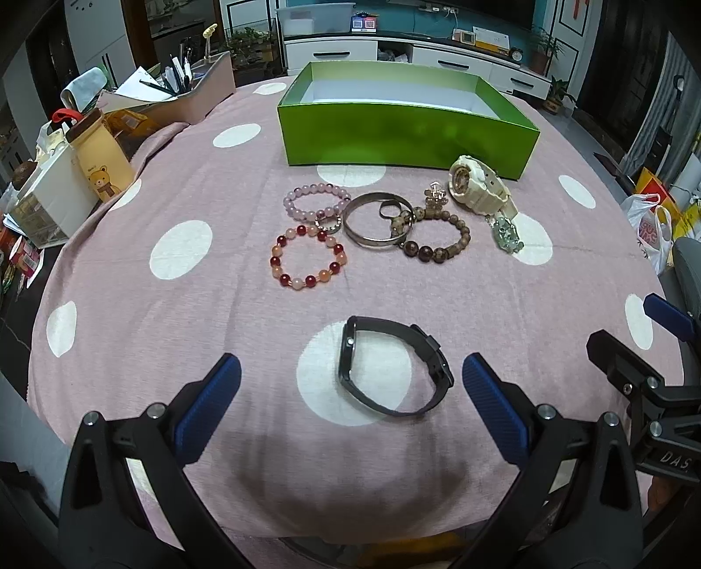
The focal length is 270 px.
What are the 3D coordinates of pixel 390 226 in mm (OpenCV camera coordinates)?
(34, -43, 224)

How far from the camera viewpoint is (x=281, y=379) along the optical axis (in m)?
0.159

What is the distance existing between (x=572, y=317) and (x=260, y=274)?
269 mm

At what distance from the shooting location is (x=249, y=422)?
14.3 cm

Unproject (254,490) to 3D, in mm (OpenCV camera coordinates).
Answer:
(-58, 131, 118)

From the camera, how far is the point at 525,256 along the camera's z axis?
0.209m

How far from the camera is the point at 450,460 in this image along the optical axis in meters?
0.129

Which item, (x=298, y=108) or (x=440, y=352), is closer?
(x=440, y=352)

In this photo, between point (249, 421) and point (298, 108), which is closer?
point (249, 421)

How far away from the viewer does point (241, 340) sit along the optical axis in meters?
0.172

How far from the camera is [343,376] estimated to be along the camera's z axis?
0.457ft

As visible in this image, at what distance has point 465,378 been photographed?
106 mm

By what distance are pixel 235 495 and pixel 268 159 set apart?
323 millimetres

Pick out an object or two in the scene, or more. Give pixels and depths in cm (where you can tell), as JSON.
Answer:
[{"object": "cream watch", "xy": [478, 184], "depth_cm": 21.0}, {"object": "open green box", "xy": [408, 136], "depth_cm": 23.7}, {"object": "pink pen organizer", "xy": [192, 96], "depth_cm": 32.4}, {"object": "yellow bear bottle", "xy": [103, 162]}, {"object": "red-and-pink bead bracelet", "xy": [306, 279]}, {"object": "black watch", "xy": [348, 354], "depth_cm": 14.0}]

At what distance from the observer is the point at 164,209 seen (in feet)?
0.808

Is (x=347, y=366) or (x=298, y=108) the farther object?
(x=298, y=108)

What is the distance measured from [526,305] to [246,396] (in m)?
0.218

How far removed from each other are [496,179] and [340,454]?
280 mm
